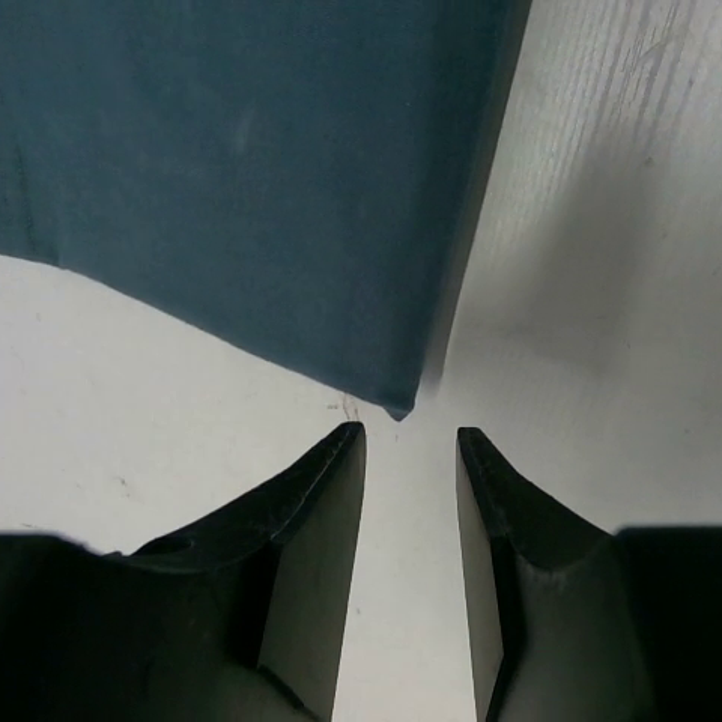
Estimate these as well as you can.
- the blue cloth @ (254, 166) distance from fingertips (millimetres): 99
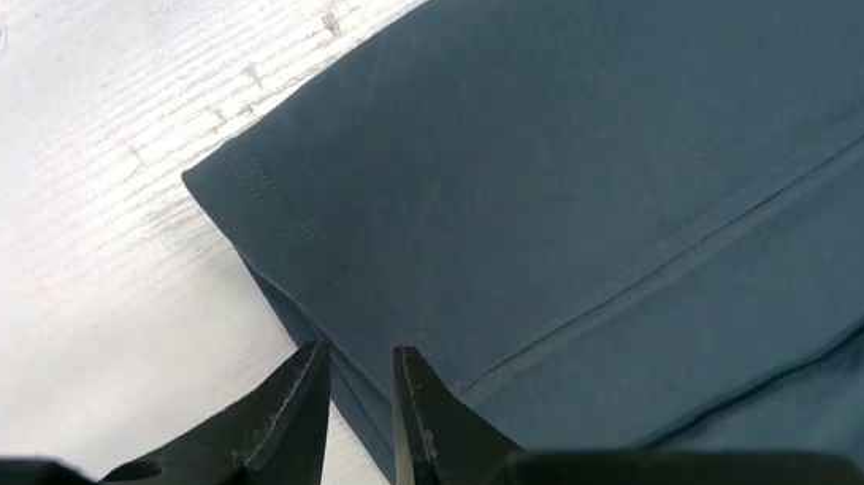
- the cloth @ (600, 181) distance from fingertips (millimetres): 115
